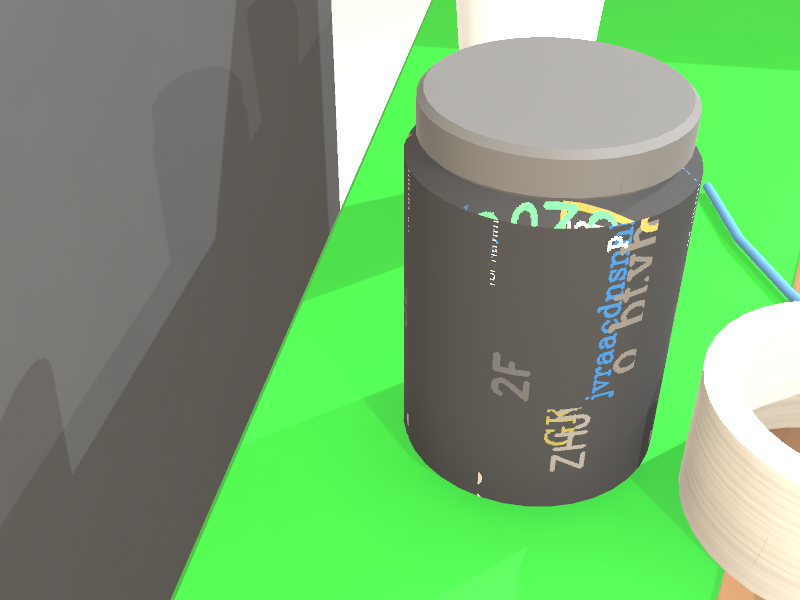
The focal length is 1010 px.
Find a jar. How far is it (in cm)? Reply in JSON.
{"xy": [543, 262], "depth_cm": 26.8}
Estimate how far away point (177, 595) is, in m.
0.301
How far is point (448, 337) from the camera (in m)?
0.297
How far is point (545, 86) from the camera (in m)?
0.285
